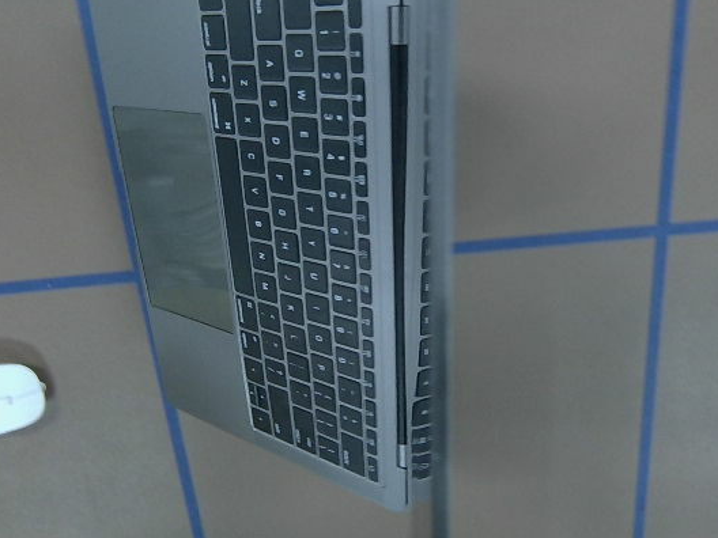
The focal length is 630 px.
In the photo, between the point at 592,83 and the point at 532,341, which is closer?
the point at 592,83

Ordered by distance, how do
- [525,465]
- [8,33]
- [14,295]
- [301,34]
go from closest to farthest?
1. [301,34]
2. [8,33]
3. [14,295]
4. [525,465]

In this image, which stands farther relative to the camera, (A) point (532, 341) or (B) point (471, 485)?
(B) point (471, 485)

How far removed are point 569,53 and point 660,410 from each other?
1.008 ft

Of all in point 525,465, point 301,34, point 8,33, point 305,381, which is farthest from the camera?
point 525,465

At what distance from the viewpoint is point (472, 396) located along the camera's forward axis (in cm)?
53.3

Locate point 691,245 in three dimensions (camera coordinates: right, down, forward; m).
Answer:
(0.261, -0.019, 0.485)

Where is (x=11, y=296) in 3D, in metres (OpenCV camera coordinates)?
(-0.257, 0.021, 0.478)

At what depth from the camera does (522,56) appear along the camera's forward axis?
0.448m

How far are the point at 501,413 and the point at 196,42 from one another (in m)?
0.387

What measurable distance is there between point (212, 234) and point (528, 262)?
0.845 ft

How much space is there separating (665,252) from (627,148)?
8.9 cm

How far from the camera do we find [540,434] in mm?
548

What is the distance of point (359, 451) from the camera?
13.69 inches

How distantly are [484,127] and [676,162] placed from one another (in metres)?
0.148

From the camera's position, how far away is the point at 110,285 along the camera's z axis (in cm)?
47.8

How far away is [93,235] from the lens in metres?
0.465

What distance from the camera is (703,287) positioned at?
0.503 meters

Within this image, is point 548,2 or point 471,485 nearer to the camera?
point 548,2

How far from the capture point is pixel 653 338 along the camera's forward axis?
50.9 cm

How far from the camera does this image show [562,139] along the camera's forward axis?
464 mm

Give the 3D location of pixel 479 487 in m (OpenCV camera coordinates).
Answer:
(0.108, 0.196, 0.566)

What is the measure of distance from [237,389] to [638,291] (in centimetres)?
32.5
